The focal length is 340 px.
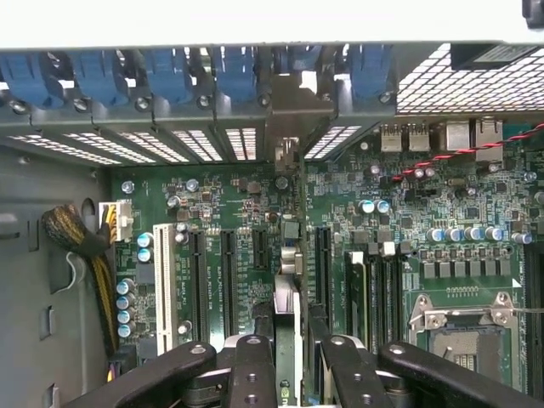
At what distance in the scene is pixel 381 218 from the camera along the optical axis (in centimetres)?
22.3

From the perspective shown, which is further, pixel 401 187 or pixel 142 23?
pixel 401 187

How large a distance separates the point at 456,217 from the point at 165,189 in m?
0.196

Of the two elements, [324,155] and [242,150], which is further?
[324,155]

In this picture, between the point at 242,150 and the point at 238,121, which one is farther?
the point at 242,150

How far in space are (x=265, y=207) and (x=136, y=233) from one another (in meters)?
0.086

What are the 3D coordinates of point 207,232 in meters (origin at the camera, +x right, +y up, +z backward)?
(-0.041, -0.016, -0.218)

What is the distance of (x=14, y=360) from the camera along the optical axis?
13.7 cm

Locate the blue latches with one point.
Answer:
(234, 73)

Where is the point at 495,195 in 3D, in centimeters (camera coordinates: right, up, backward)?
(15.3, 0.8, -22.6)

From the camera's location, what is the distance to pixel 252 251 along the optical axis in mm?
220

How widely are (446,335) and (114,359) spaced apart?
21.5 centimetres

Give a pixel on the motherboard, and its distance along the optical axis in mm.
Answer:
[212,195], 219 mm

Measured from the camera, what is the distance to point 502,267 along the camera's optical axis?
0.721 feet

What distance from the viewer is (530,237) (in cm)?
21.8

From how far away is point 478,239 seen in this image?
0.711 feet

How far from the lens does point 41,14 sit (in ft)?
0.226

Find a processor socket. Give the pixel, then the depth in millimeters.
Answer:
(463,327), 222 millimeters

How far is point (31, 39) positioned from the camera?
0.069 metres

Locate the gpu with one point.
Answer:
[290, 264]

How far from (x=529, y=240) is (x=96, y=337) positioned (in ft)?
0.932
